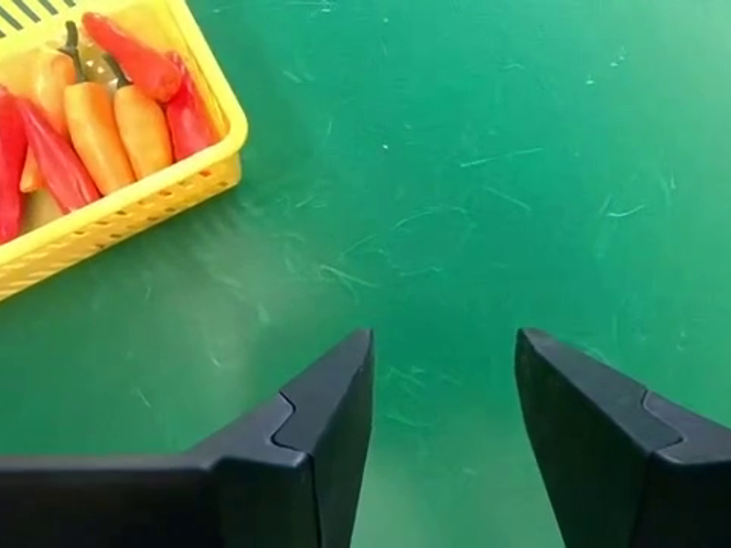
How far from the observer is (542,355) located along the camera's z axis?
8.9cm

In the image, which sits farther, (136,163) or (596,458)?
(136,163)

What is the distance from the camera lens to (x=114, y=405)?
0.194 meters

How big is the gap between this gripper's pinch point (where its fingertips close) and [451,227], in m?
0.100

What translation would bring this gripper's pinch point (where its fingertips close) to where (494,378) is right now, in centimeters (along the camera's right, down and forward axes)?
(3.1, 2.3, 8.4)

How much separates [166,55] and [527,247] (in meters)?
0.158

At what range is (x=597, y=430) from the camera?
7.0 centimetres

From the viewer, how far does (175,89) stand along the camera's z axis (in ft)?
0.625

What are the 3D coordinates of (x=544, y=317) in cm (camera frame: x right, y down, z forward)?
(7.2, 1.7, 19.4)

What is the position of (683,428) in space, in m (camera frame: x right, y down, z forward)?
(0.041, 0.020, 0.061)

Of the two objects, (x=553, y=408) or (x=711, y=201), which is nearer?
(x=553, y=408)

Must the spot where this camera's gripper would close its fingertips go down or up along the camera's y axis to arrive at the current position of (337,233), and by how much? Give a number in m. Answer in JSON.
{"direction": "up", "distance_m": 0.035}

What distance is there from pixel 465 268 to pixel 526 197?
0.130 ft

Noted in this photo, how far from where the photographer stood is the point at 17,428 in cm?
19.4

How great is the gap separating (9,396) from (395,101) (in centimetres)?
18.6

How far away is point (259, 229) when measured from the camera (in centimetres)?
20.0

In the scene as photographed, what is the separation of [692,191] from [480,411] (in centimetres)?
13.0

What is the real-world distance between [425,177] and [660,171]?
0.329 ft

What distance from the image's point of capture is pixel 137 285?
0.199m

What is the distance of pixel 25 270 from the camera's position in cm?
16.3

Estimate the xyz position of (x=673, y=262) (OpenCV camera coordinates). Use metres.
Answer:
(0.129, -0.005, 0.195)

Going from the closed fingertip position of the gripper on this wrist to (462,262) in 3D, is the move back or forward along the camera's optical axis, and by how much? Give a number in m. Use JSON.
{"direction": "forward", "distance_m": 0.089}

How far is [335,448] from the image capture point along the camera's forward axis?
0.228ft

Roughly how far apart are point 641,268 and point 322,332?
0.437 ft

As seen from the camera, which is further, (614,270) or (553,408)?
(614,270)
